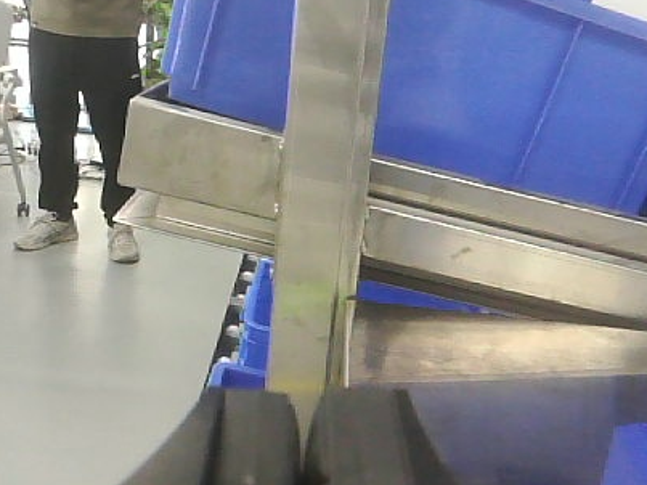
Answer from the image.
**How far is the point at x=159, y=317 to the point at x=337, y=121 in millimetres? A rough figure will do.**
Roughly 1949 mm

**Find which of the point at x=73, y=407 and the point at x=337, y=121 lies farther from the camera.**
The point at x=73, y=407

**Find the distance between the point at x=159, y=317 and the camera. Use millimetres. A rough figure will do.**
Roughly 2407 mm

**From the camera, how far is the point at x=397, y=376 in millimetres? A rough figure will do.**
Roughly 486 mm

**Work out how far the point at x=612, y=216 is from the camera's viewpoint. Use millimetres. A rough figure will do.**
Roughly 635 mm

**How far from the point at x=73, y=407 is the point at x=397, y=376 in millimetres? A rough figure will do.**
Roughly 1551 mm

